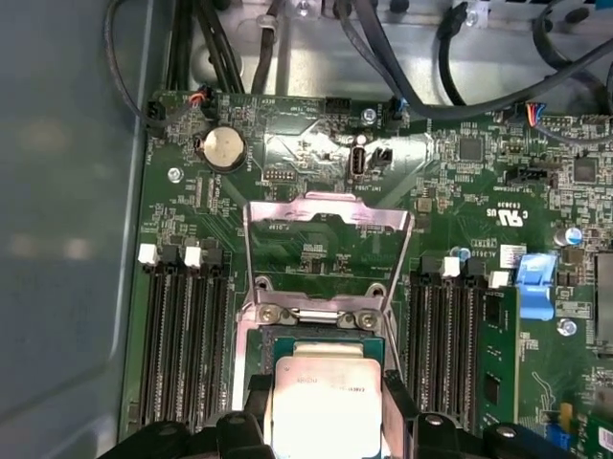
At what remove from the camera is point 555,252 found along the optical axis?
18.5 cm

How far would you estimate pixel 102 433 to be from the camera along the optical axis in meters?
0.17

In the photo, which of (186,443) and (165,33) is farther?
(165,33)

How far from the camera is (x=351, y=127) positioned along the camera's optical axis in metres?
0.19

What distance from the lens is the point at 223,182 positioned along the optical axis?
18.8 cm

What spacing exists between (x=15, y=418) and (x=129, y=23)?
0.527 ft

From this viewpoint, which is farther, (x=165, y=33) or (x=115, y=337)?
(x=165, y=33)

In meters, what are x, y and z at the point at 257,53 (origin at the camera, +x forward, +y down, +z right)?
(0.212, -0.101, -0.026)

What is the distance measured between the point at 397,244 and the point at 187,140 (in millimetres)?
116

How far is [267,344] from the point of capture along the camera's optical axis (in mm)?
170

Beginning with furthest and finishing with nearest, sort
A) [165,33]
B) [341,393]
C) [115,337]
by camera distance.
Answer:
[165,33]
[115,337]
[341,393]

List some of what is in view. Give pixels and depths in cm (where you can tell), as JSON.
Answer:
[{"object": "coin battery", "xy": [222, 148], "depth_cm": 18.2}, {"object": "blue connector", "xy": [533, 282], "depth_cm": 18.1}, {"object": "cpu cover", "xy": [326, 212]}]

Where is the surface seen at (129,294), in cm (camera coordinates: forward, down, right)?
(18.1, 2.9, -8.4)

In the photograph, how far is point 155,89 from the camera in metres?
0.20

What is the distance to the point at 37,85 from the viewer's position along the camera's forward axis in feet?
0.37

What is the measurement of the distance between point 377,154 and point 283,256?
6.7cm

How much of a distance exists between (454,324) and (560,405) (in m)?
0.06

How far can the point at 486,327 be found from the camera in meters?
0.17
